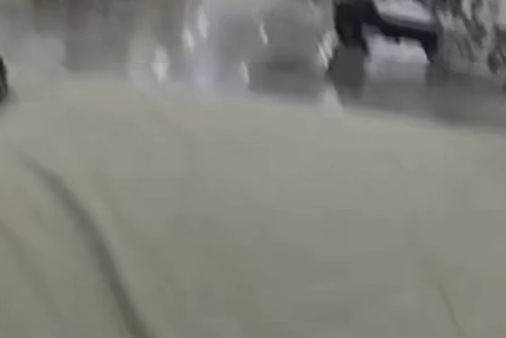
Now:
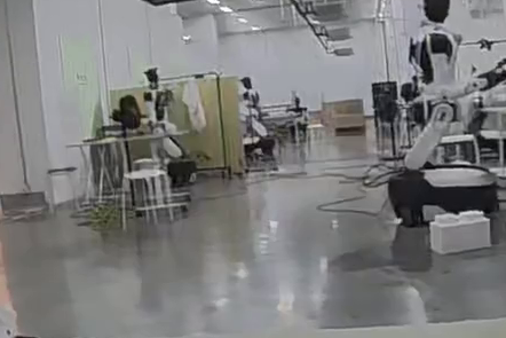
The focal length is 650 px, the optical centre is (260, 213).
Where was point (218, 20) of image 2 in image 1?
out of view
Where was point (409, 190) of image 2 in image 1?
[354, 13]
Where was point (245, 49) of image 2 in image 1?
out of view
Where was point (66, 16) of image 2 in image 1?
out of view
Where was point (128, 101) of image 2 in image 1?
out of view
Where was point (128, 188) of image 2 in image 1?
out of view
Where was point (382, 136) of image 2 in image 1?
out of view
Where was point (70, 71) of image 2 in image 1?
out of view
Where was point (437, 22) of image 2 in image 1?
out of view
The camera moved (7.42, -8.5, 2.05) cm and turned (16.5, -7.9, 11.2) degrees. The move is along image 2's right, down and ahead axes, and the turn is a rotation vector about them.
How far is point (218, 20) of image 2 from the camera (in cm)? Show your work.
Same point in image 1: out of view, so can't triangulate
Depth ≈ 748.3 cm
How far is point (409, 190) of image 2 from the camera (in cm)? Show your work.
Same point in image 1: (354, 13)
Lens distortion: too large to triangulate
Depth ≈ 414.7 cm
